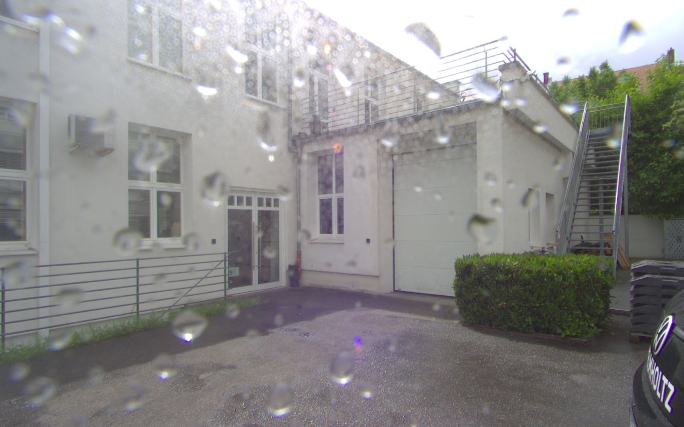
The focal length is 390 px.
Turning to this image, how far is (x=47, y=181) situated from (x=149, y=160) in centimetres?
329

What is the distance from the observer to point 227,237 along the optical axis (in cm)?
958

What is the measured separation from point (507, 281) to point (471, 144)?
404cm

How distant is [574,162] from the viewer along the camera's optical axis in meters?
11.6

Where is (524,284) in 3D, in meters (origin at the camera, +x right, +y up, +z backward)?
(2.55, -0.94, -5.42)

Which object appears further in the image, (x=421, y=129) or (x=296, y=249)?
(x=296, y=249)

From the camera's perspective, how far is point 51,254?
6682 mm

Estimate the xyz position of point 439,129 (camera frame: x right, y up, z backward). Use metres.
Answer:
(2.13, 1.77, -8.60)

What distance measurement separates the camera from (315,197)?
11.3m

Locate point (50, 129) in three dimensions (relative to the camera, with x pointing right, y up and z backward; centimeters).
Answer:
(-498, 138, -670)

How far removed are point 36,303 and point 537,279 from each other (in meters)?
7.90

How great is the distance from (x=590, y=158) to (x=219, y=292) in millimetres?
13837

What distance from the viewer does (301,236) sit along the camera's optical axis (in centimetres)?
1109

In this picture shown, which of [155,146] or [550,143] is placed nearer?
[155,146]

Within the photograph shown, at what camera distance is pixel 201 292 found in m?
8.83

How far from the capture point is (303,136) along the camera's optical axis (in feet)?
37.0

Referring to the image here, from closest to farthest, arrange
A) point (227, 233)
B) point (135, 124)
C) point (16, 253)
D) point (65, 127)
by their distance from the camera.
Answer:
1. point (16, 253)
2. point (65, 127)
3. point (135, 124)
4. point (227, 233)

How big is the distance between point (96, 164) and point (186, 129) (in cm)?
203

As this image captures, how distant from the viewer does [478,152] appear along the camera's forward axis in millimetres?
8242

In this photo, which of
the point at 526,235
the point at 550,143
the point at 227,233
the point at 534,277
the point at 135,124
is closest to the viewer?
the point at 534,277

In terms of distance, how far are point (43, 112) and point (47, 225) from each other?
1.84m

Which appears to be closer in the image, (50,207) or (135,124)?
(50,207)

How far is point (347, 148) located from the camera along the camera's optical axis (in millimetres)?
10080
